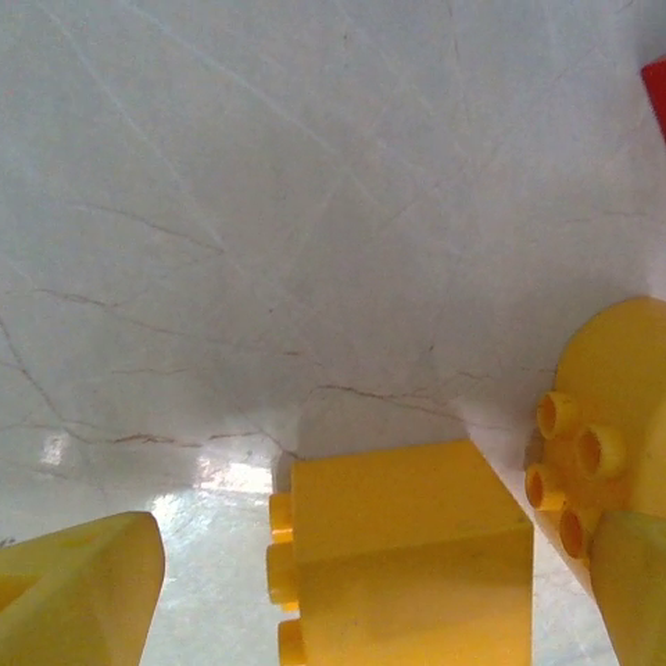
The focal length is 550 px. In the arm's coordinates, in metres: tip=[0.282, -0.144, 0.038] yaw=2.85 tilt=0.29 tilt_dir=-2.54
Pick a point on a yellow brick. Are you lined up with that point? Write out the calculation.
Yellow brick: pixel (401, 555)
Where the gripper would land: (376, 540)
Offset right in the image ≈ 0.002 m
Offset up in the image ≈ 0.004 m
Image right, in the arm's axes = (cos(yaw), sin(yaw)) = (cos(2.85), sin(2.85)) = (-0.958, 0.287)
Image up, in the arm's axes = (-sin(yaw), cos(yaw)) = (-0.287, -0.958)
Move = offset right * image right + offset up * image up = 0.002 * (-0.958, 0.287) + 0.004 * (-0.287, -0.958) = (-0.003, -0.003) m
Target = tip + move = (0.282, -0.144) + (-0.003, -0.003) = (0.279, -0.147) m
Distance to move = sqrt((-0.003)^2 + (-0.003)^2) = 0.004 m
Lined up (within 0.02 m)? 0.004 < 0.02, so yes
